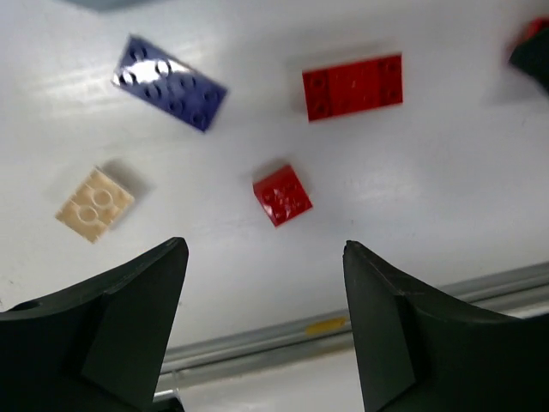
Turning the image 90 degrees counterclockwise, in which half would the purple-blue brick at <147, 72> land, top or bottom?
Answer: Bottom
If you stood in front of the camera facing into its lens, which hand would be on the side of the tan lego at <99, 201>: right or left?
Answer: Right
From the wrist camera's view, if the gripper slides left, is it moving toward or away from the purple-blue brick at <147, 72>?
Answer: Toward
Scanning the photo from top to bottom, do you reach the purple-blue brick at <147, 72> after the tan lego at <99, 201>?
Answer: No
